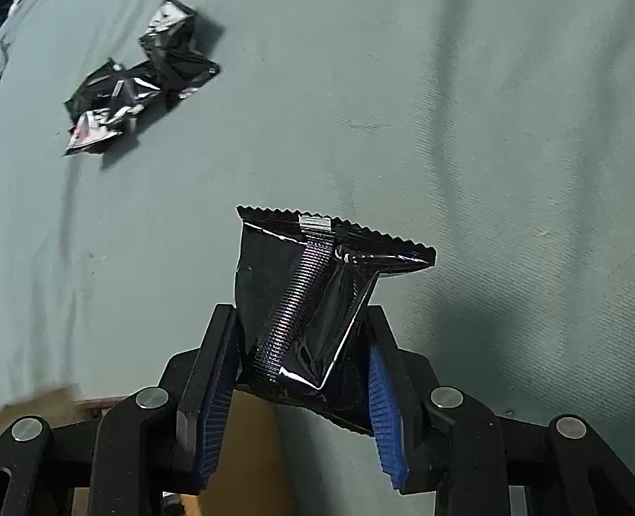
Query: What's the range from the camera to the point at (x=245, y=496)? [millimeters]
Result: 173
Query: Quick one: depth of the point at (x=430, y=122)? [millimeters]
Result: 206
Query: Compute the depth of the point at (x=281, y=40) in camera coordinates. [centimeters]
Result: 26.5
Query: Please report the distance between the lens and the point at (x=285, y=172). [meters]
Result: 0.242
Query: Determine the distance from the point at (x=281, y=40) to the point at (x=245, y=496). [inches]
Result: 10.8
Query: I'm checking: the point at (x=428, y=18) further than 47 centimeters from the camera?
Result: No.
